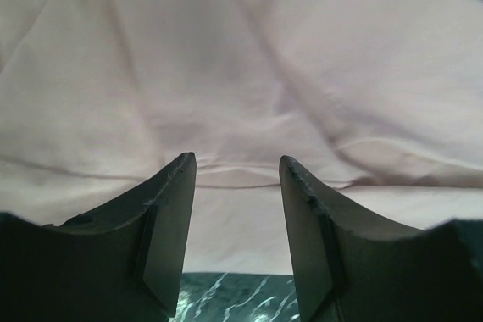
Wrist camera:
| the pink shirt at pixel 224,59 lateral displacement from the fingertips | 0.9 cm to the left |
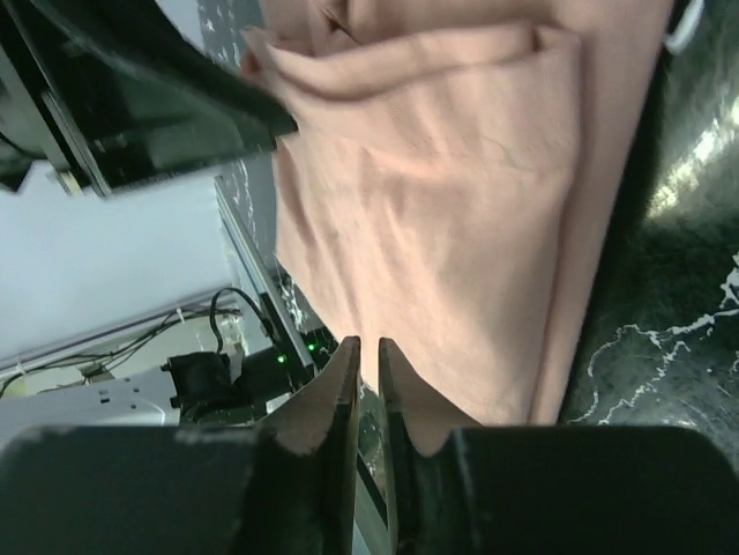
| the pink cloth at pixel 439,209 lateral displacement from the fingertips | 2.4 cm to the right |
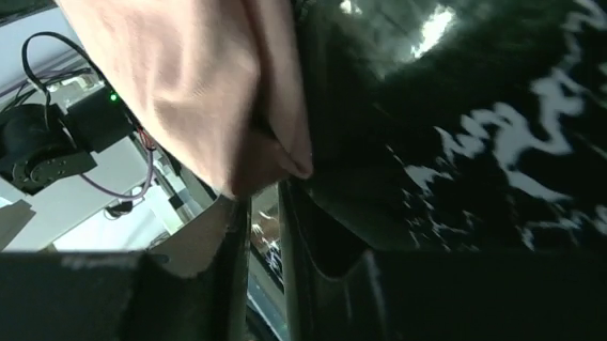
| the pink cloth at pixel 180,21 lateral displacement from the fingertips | 1.7 cm to the left |
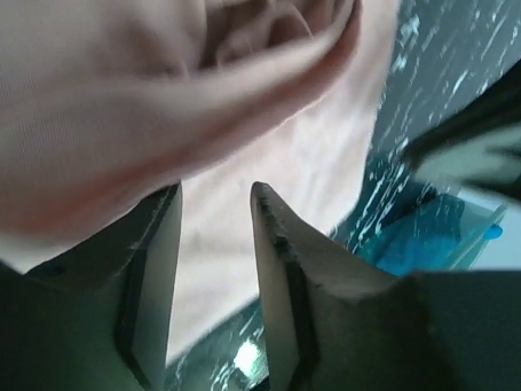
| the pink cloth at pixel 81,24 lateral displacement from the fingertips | 3.6 cm to the left |
